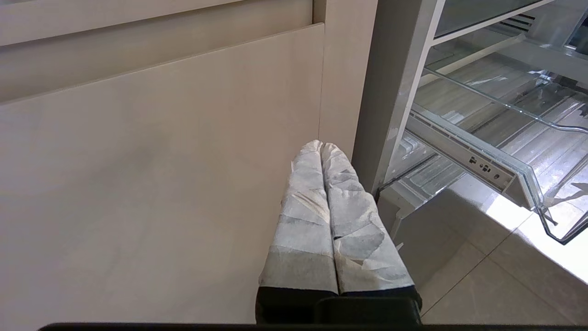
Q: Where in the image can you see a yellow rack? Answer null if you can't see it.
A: null
Q: Does the beige cabinet panel seen at (160, 161) lie beyond 14cm of the camera? (yes/no)
Answer null if you can't see it.
A: Yes
Q: Estimate, in the real 3D scene, the distance from point (156, 25) to point (493, 267). No need to be exact. Reply in plain English.
A: Looks like 140cm.
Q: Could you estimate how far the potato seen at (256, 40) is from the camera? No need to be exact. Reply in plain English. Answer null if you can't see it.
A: null
Q: Give me the range from the camera to point (297, 80). No need to be exact. Reply in plain English.
A: Close to 30cm.
